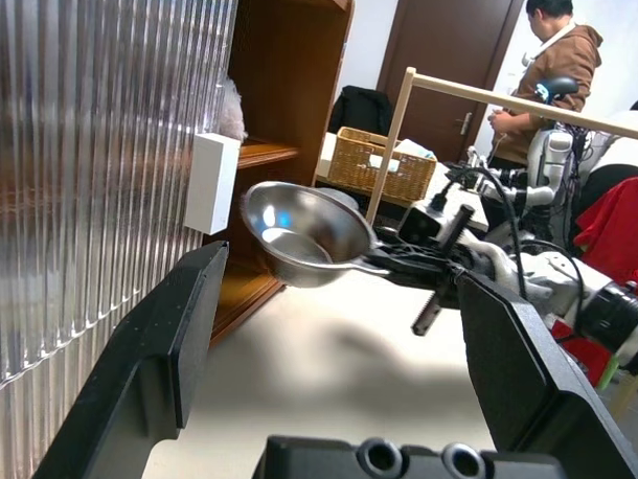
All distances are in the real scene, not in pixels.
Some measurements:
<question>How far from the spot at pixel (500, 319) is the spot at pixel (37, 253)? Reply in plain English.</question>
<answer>Best guess: 176 millimeters.</answer>
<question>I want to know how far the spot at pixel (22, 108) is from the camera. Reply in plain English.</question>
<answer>I'd estimate 145 millimeters.</answer>
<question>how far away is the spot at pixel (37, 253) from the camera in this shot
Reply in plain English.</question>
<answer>It's 169 millimeters away.</answer>
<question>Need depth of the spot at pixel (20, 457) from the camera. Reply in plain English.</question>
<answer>Approximately 193 millimeters.</answer>
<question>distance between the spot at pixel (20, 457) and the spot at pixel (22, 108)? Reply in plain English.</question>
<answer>About 162 millimeters, straight-line.</answer>
